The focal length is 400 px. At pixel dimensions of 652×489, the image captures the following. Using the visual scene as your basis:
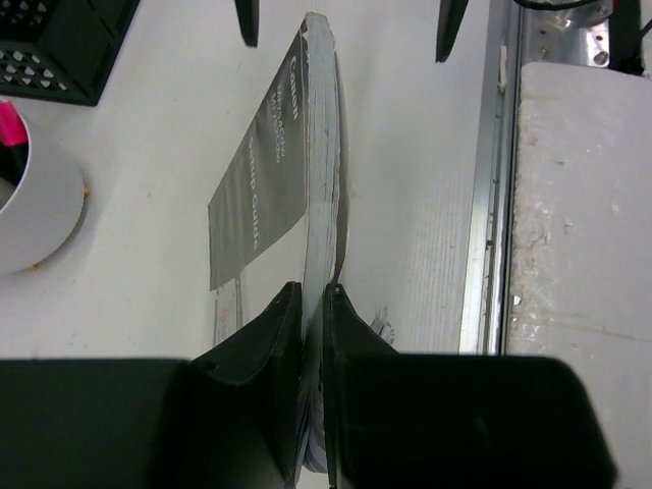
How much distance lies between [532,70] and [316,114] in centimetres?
38.6

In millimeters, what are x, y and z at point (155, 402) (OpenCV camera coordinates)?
(-15, 13, 33)

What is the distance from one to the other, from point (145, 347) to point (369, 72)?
36.5 centimetres

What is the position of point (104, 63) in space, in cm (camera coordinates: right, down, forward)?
(-25.2, -20.9, 44.2)

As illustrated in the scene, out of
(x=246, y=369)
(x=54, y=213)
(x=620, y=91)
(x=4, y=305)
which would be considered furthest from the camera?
(x=620, y=91)

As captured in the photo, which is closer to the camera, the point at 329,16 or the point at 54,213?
the point at 54,213

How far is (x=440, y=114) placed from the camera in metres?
0.42

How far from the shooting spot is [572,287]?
35.8cm

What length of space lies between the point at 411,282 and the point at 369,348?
11.51 inches

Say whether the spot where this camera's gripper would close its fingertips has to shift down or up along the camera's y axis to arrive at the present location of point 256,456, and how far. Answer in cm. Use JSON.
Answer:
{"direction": "down", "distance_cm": 1.8}

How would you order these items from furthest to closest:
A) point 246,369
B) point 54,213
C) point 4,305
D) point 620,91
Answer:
point 620,91 → point 4,305 → point 54,213 → point 246,369

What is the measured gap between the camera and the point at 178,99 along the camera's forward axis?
43.9 centimetres

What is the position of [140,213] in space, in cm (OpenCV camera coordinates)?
(-19.0, -3.6, 39.9)

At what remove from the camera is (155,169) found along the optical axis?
41.4cm

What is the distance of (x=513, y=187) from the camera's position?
0.39 m

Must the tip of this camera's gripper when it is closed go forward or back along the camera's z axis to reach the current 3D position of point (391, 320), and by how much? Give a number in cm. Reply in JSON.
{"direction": "forward", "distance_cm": 21.0}

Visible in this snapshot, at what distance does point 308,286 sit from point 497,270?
0.29 m

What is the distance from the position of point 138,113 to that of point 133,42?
102 mm

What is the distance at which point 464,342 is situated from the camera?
13.90 inches

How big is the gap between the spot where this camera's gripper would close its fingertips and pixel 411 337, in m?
0.23

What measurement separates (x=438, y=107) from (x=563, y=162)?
0.452 feet

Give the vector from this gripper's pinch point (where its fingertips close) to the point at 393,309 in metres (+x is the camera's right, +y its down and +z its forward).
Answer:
(0.065, 0.038, 0.213)

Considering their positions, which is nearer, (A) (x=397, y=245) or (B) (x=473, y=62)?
(A) (x=397, y=245)

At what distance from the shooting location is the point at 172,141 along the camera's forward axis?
0.42 meters

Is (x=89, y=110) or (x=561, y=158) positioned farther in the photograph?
(x=89, y=110)

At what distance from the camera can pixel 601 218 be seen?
37.5cm

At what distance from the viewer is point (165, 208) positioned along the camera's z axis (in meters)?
0.40
